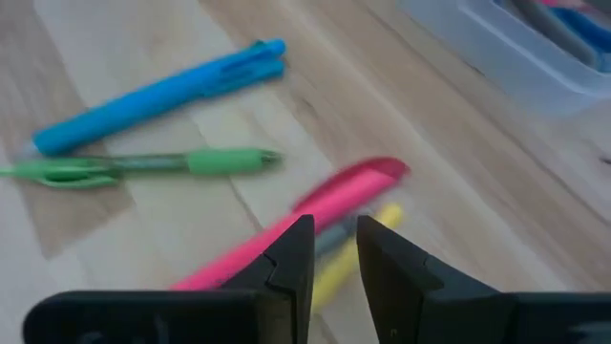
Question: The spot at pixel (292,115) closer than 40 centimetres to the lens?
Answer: yes

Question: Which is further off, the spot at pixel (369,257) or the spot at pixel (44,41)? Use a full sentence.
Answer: Given the spot at pixel (369,257) and the spot at pixel (44,41), the farther one from the lens is the spot at pixel (44,41).

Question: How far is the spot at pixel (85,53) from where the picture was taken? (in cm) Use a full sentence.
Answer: Looking through the camera, the spot at pixel (85,53) is about 18.3 centimetres away.

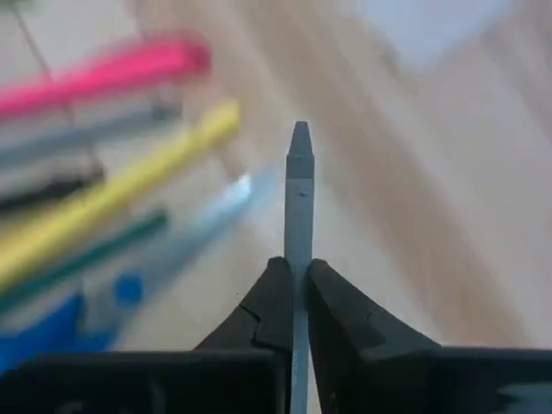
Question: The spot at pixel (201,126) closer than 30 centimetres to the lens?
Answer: yes

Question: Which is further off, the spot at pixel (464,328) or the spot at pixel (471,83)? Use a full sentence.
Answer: Given the spot at pixel (464,328) and the spot at pixel (471,83), the farther one from the lens is the spot at pixel (471,83).

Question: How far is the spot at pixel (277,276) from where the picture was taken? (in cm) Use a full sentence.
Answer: Looking through the camera, the spot at pixel (277,276) is about 9.2 centimetres away.

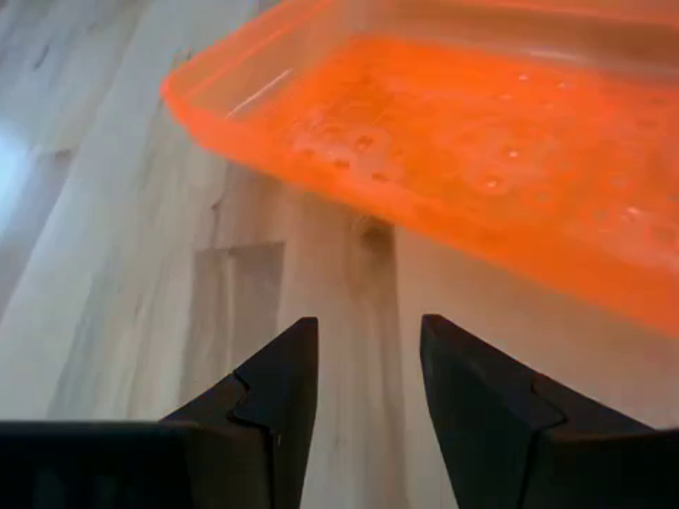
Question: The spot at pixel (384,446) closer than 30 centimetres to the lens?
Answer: yes

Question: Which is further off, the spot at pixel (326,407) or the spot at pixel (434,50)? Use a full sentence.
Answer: Given the spot at pixel (326,407) and the spot at pixel (434,50), the farther one from the lens is the spot at pixel (434,50).

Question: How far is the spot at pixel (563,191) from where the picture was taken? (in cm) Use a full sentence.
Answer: Looking through the camera, the spot at pixel (563,191) is about 15.6 centimetres away.

